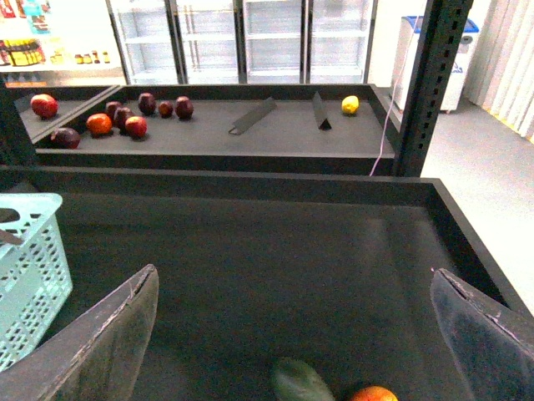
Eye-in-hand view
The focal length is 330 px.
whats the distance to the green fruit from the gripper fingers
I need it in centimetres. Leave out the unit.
39.9
